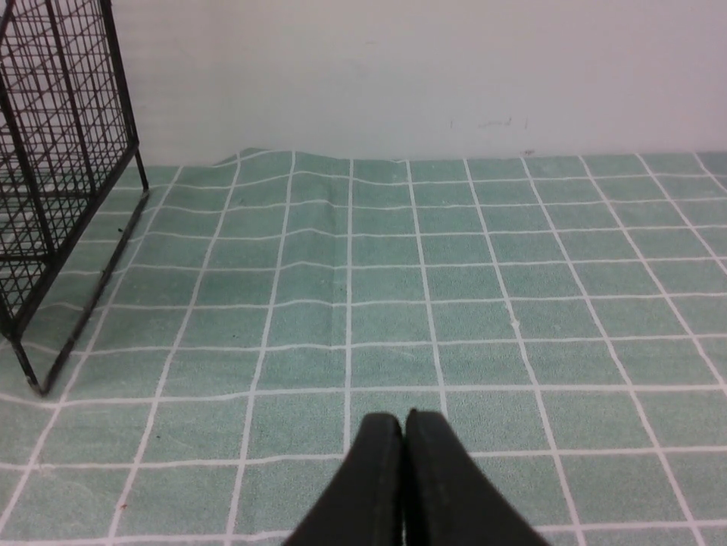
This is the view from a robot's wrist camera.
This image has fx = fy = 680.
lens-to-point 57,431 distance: 32.3 cm
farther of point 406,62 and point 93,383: point 406,62
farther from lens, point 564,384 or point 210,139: point 210,139
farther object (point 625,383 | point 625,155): point 625,155
